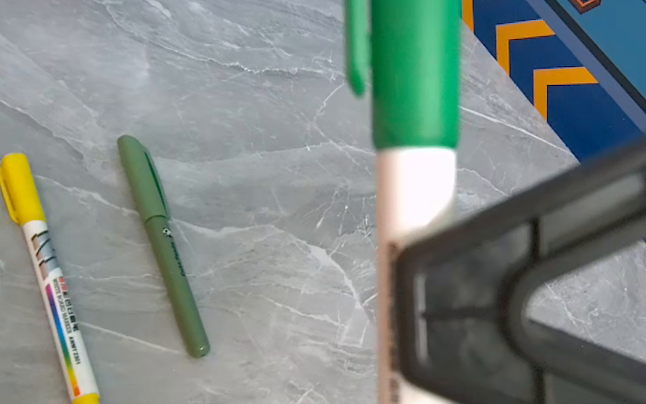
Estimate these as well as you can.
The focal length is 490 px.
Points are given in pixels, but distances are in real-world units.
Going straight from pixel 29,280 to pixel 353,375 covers 16.9 cm.
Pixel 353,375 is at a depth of 28.4 cm.
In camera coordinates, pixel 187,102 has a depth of 37.7 cm.
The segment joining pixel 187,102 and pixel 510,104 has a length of 35.7 cm.
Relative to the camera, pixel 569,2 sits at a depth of 58.6 cm.
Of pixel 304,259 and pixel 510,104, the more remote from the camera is pixel 510,104.
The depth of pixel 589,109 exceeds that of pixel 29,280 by 31.3 cm.
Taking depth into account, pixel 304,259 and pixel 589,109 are 45.2 cm apart.
